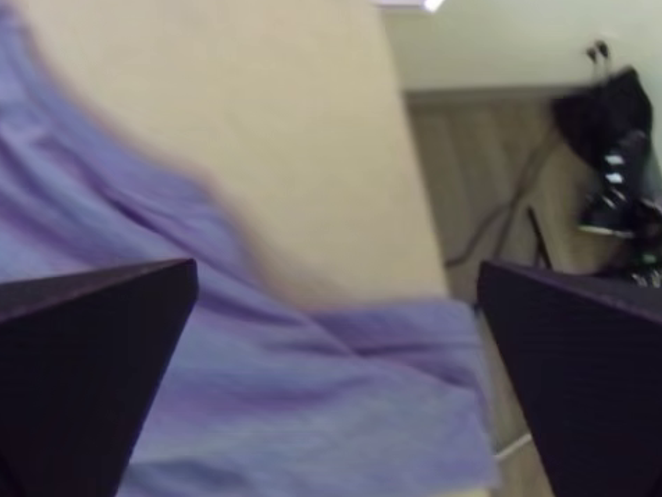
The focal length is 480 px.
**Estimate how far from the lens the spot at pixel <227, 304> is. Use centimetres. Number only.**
20.7

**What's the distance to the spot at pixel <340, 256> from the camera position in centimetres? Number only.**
22.3

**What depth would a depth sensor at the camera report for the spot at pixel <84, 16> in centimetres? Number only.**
20.6

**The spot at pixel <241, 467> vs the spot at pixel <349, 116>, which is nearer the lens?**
spot at pixel <241, 467>

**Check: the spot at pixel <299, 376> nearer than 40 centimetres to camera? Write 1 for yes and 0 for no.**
1

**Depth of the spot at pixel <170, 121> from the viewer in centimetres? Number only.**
21.1

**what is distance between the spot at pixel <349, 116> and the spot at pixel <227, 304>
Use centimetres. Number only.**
11.0

